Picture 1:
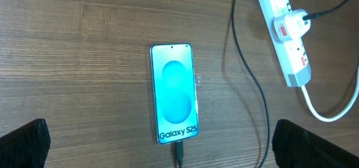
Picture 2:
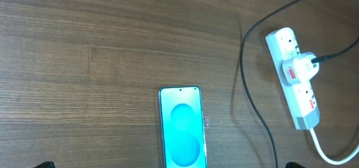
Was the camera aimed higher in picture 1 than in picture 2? no
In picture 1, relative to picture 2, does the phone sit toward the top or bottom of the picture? top
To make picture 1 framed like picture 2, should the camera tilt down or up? up
